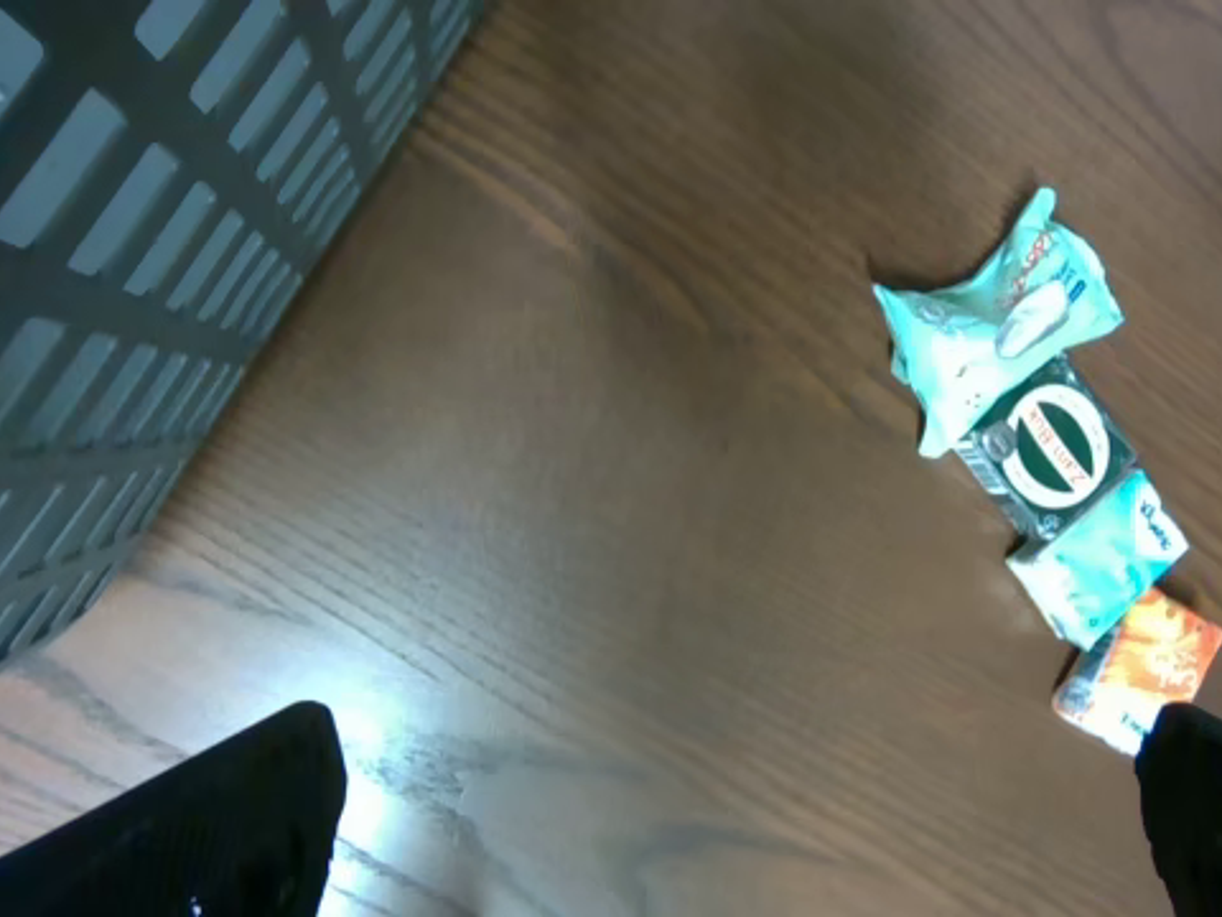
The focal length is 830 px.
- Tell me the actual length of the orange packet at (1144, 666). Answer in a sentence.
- It measures roughly 0.072 meters.
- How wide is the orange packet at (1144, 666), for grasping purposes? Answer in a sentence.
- That'd be about 0.049 meters.
